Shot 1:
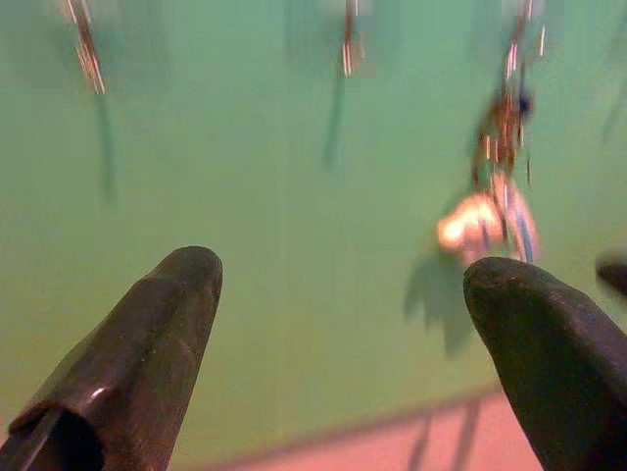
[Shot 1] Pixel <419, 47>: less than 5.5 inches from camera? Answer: No.
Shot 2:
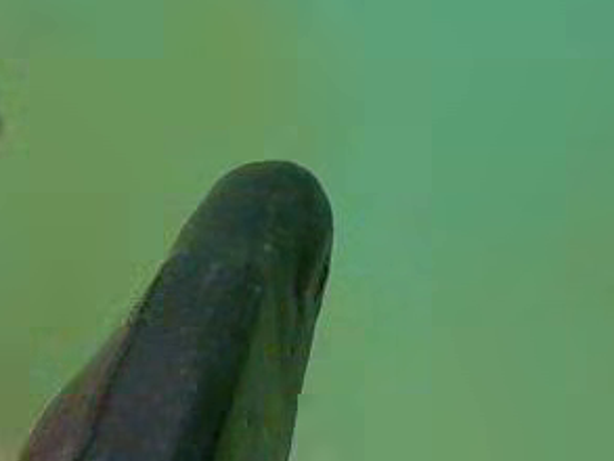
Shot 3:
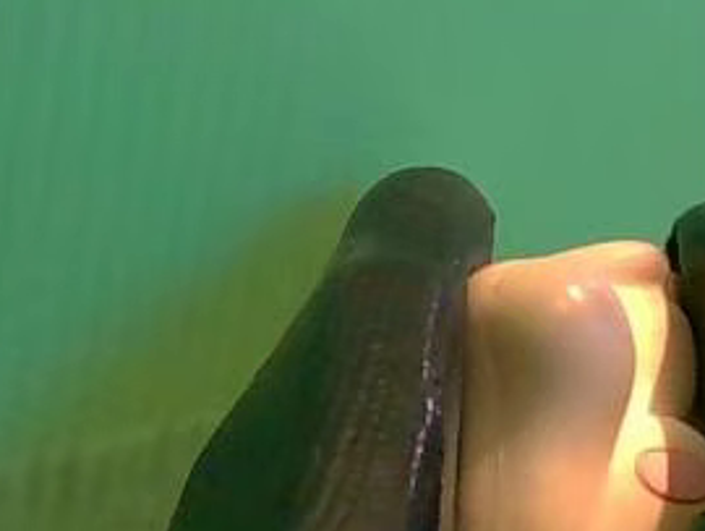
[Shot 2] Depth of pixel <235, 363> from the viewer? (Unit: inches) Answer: 2.6 inches or so.
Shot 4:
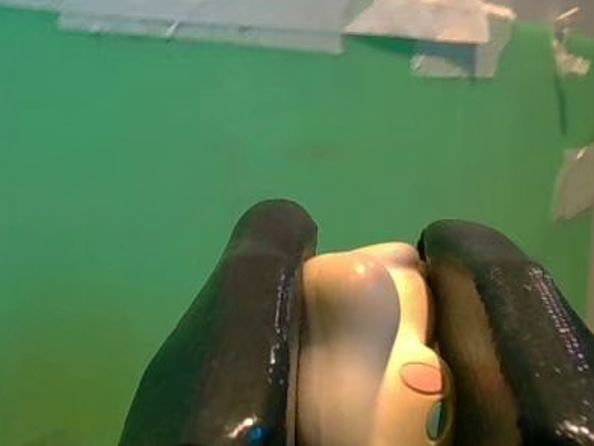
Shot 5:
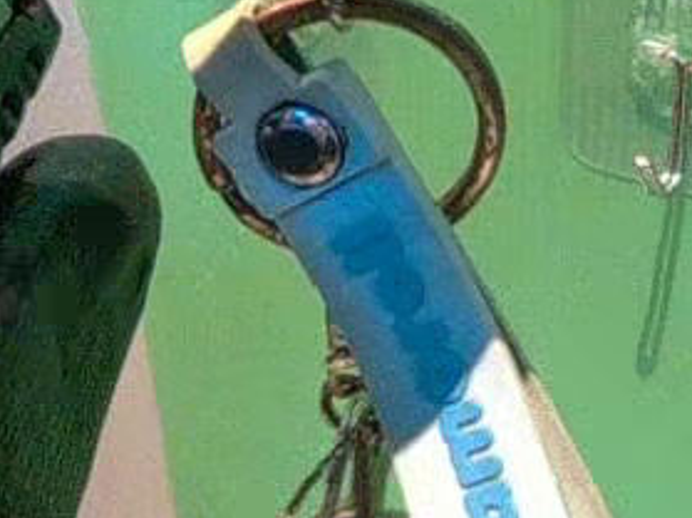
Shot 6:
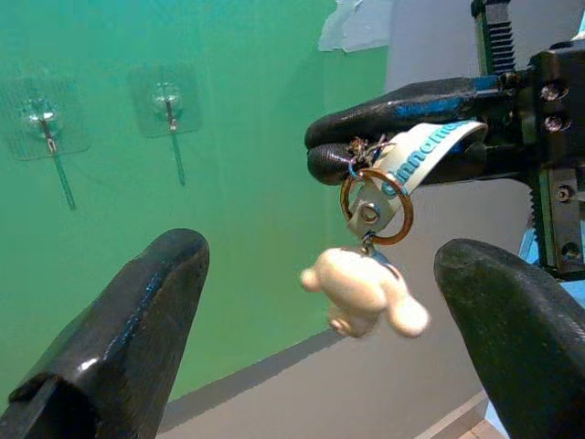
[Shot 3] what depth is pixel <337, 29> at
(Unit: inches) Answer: Roughly 4.0 inches from the viewpoint.
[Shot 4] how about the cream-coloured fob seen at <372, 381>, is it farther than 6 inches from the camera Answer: No.
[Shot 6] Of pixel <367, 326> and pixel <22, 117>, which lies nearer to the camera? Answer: That would be pixel <367, 326>.
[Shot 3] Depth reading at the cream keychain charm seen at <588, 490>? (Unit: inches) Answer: It's roughly 2.9 inches from the lens.
